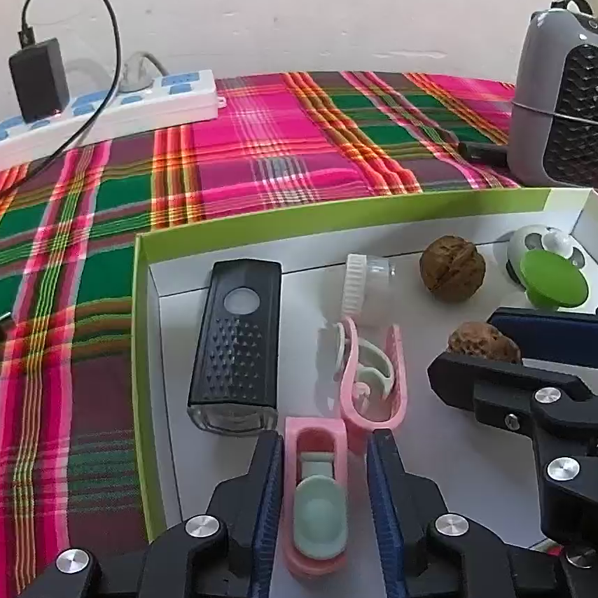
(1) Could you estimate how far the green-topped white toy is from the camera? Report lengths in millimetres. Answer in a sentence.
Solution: Its depth is about 160 mm.
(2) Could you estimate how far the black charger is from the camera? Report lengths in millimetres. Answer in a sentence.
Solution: Its depth is about 247 mm.
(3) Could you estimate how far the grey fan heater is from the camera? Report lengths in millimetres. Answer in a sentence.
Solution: Its depth is about 213 mm.
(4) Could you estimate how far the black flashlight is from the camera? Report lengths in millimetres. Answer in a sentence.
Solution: Its depth is about 136 mm.
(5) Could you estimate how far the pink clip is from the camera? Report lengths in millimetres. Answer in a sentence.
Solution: Its depth is about 142 mm.
